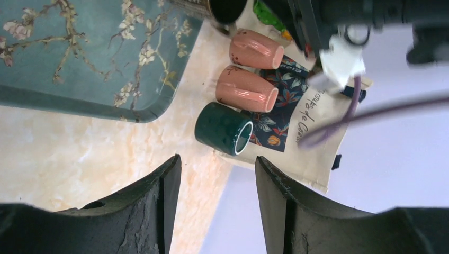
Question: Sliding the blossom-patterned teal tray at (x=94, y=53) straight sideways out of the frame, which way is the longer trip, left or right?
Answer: right

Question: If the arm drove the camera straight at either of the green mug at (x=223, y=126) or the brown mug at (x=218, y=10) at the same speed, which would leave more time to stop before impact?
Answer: the green mug

